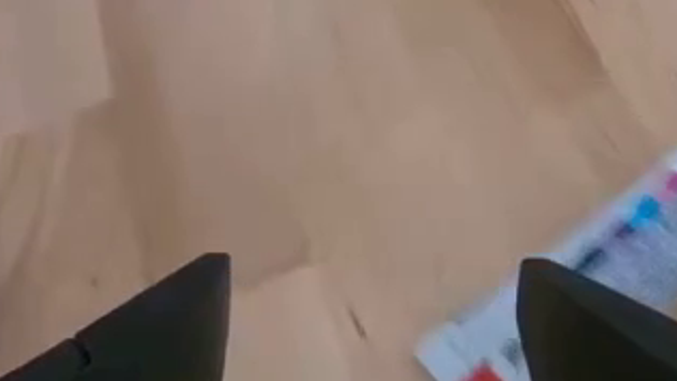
point (114, 125) observed depth: 218 mm
Distance (point (615, 287), point (386, 101)): 83 mm
front-most of point (28, 80), point (345, 358): point (345, 358)
point (116, 131) depth (from camera): 216 mm
point (386, 101) camera distance: 202 mm
point (345, 358) → point (365, 150) length: 58 mm
